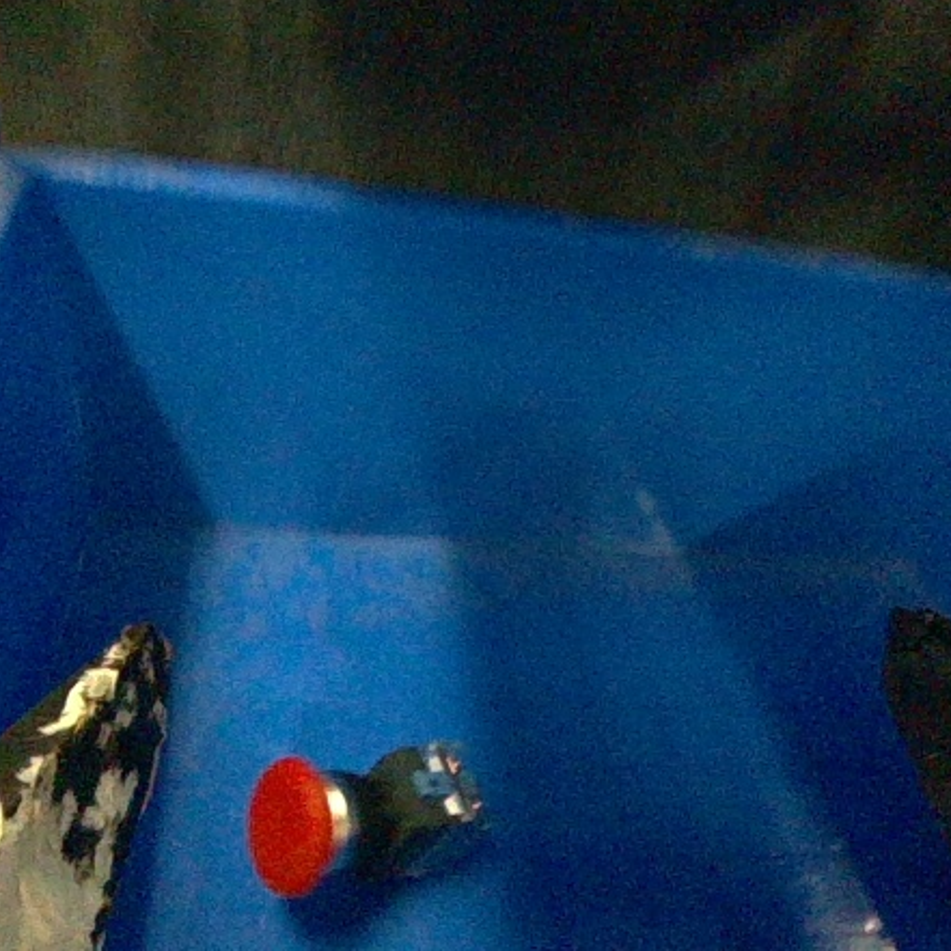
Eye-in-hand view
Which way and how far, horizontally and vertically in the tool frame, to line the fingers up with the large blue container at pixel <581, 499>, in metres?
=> Aligning the claw with the large blue container at pixel <581, 499> in the tool frame takes 0.048 m right and 0.158 m down.
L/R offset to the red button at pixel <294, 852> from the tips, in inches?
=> 2.3 in left to line up with the red button at pixel <294, 852>.
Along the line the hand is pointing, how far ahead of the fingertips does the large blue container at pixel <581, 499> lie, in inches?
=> 10.6 in from the fingertips.
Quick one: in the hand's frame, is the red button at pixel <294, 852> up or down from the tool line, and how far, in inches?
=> The up/down offset of the red button at pixel <294, 852> from the tool axis, in the gripper frame, is 6.4 in down.
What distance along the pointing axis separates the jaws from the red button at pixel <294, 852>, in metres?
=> Close to 0.087 m.
